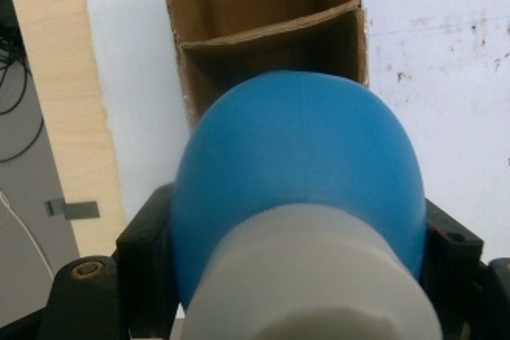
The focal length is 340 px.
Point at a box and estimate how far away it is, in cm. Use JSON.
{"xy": [245, 36], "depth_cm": 17.8}
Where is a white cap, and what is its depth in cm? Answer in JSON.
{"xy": [292, 319], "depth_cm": 4.9}
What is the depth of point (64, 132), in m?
0.39
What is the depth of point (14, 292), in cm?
123.8
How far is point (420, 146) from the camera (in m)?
0.34
